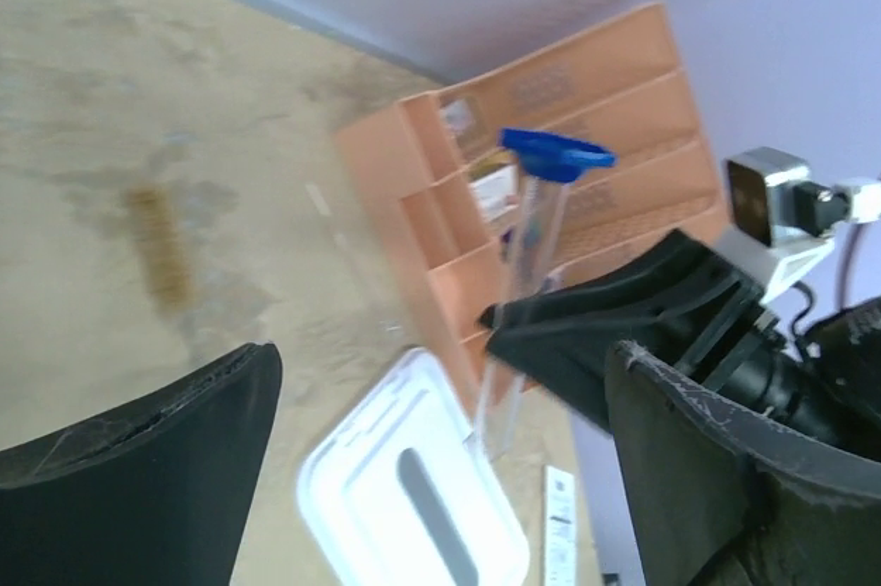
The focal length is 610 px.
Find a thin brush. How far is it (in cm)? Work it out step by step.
Position in the image: (152, 216)
Edges: (142, 186), (179, 310)
Apparent span = sqrt((179 - 142)**2 + (310 - 186)**2) = 129 px
Actual span ~ 9.0 cm
Distance from the camera = focal length * actual span / apparent span = 610 * 9.0 / 129 = 42.6 cm
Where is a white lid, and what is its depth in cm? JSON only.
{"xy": [406, 509], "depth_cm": 53.9}
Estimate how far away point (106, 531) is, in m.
0.078
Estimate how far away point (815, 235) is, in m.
0.281
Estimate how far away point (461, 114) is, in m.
0.781
